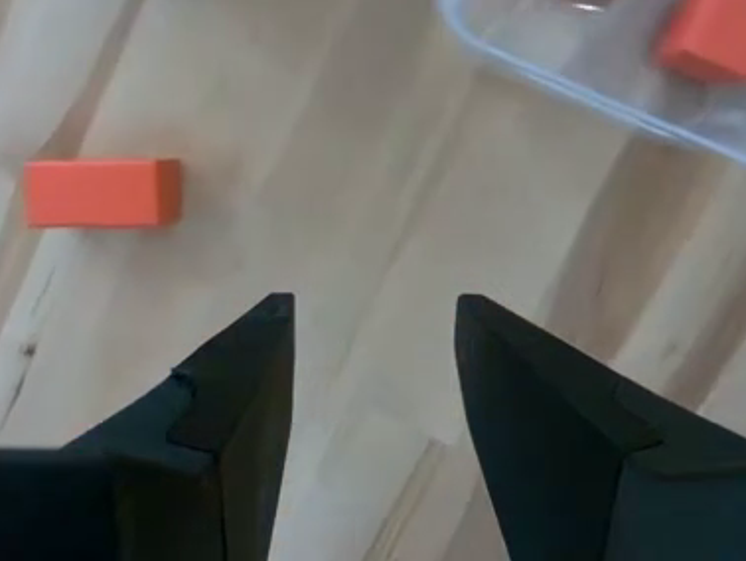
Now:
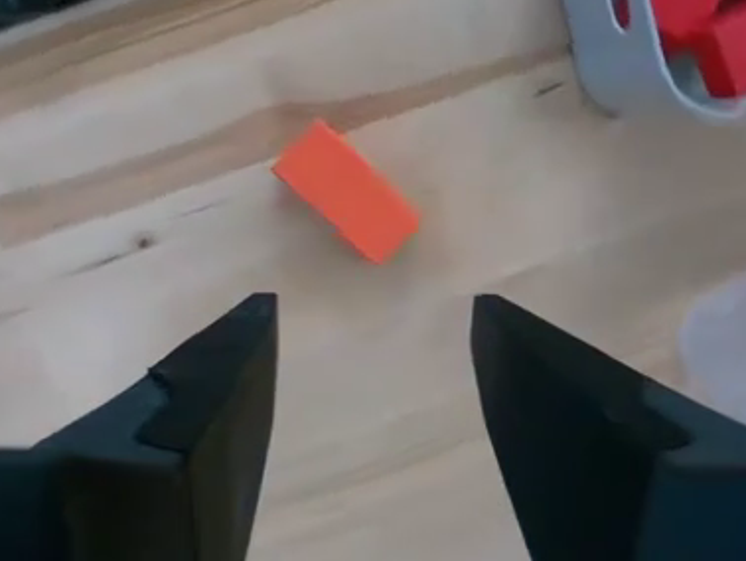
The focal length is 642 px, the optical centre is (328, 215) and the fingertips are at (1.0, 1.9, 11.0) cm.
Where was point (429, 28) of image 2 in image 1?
[66, 16]
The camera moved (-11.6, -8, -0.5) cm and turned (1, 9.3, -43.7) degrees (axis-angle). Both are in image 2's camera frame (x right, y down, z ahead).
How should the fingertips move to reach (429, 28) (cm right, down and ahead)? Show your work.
Same point in image 1: (66, 16)
Lens distortion: small
Without the rotation = (66, 16) rotated by (-1, -9.3, 43.7) degrees = (173, -154)
Disparity in x = 173 - 429 = -256 px
Pixels from centre = 173 - 328 = -155 px
Depth = (focal length × move right - pixels from centre × move ahead) / disparity = (642 × (-11.6) - (-155) × (-0.5)) / (-256) = (-7447.2 - 77.5) / (-256) = -7524.7 / (-256) = 29.4 cm
Right of the camera = (x - centre x) × depth / focal length = (429 - 328) × 29.4 / 642 = 4.6 cm
Down from the camera = (y - centre y) × depth / focal length = (28 - 215) × 29.4 / 642 = -8.6 cm
Offset = (right, down, depth) - fingertips = (4.6, -8.6, 29.4) - (1.0, 1.9, 11.0) = (3.6, -10.5, 18.4) cm
Would closing now pinch that exact spot? no
